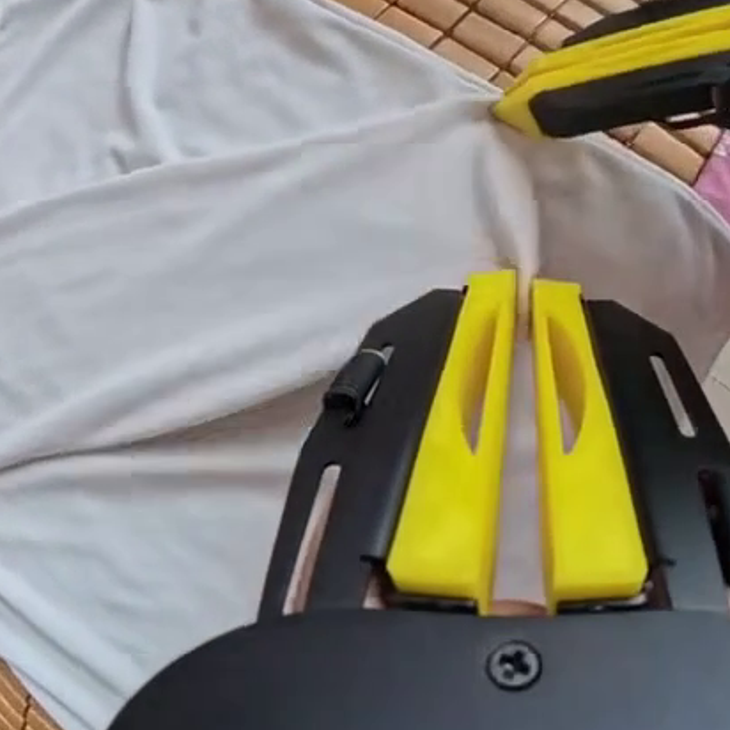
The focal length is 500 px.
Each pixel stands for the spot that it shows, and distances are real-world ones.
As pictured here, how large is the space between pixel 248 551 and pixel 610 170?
0.823 feet

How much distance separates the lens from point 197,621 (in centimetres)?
24.4

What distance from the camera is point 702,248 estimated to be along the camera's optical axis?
0.663 feet

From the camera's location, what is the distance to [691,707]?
4.0 centimetres

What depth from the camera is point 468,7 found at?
23.0 cm

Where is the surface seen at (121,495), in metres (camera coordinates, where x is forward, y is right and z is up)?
(0.254, -0.129, -0.069)

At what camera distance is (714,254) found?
0.20 metres

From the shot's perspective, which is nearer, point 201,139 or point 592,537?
point 592,537

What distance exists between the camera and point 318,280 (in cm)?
23.4

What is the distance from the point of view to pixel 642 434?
7.5 centimetres

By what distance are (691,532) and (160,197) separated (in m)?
0.27

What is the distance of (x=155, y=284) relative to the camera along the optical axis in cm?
25.3

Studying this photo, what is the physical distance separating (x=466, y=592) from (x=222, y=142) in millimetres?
253

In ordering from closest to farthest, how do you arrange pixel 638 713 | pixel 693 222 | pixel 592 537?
pixel 638 713 < pixel 592 537 < pixel 693 222

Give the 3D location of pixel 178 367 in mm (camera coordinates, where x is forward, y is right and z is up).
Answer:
(246, -92, -4)

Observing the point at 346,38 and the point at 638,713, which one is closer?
the point at 638,713

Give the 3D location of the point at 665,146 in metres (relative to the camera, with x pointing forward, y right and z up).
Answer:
(0.205, 0.148, 0.111)

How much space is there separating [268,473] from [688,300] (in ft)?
0.72

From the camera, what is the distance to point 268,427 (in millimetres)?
239

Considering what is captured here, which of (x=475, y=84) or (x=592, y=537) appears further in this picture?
(x=475, y=84)

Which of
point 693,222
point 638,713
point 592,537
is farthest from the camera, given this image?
point 693,222

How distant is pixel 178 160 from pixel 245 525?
0.18m
